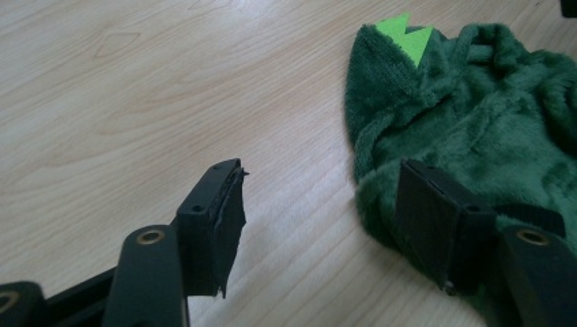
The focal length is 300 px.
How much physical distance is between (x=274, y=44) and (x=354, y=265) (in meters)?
0.14

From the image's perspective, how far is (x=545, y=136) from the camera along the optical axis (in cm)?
14.7

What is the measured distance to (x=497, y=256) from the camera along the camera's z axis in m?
0.07

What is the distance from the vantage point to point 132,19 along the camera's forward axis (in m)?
0.20

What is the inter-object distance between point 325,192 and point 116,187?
0.11 m

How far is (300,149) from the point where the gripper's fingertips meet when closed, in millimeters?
54

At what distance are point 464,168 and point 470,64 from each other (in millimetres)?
80

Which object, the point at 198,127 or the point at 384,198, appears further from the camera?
the point at 198,127

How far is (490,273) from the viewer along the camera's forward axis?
2.69 inches

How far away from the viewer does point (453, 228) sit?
7.1 cm

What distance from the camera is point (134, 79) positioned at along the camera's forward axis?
17.9 cm

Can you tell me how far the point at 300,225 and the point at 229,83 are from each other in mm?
96

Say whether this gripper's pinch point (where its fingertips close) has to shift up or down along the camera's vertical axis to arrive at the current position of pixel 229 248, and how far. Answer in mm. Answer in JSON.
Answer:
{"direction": "down", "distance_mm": 17}

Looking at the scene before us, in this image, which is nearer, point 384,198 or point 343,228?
point 384,198

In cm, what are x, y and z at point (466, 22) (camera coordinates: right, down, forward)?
(12.7, -10.1, 21.0)

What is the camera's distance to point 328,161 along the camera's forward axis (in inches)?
6.43

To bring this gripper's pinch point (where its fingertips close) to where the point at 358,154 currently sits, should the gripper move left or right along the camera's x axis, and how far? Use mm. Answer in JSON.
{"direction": "right", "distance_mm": 27}

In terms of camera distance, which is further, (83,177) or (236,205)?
(83,177)

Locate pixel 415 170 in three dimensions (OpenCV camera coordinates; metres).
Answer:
(0.038, 0.002, 0.089)

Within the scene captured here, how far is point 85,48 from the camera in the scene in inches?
7.35

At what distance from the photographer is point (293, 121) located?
0.17 metres

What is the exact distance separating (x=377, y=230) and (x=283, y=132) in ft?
0.24

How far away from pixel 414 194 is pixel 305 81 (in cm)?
11.6

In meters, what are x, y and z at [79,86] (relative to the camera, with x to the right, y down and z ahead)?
(-0.125, -0.046, 0.176)

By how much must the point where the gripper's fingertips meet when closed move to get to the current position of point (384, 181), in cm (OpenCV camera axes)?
(3.3, 0.1, 1.7)

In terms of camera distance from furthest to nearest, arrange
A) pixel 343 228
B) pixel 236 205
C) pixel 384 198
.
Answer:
1. pixel 343 228
2. pixel 384 198
3. pixel 236 205

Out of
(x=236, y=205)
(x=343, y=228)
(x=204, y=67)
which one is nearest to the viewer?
(x=236, y=205)
